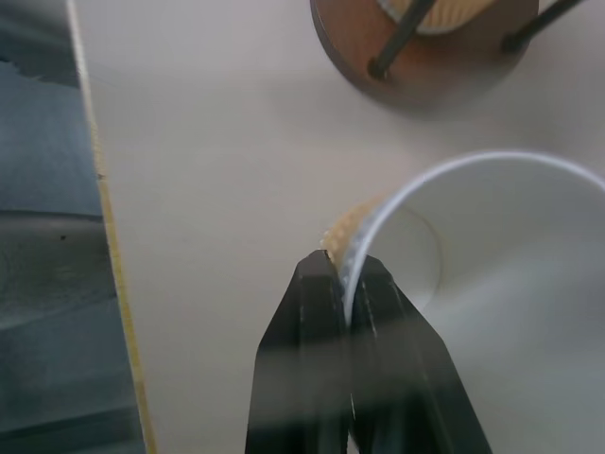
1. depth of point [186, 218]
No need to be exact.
16 cm
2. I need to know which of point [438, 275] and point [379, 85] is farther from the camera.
point [379, 85]
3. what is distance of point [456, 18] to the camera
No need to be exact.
17 cm
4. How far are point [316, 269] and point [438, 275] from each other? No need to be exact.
9 cm
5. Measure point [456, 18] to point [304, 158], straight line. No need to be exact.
9 cm
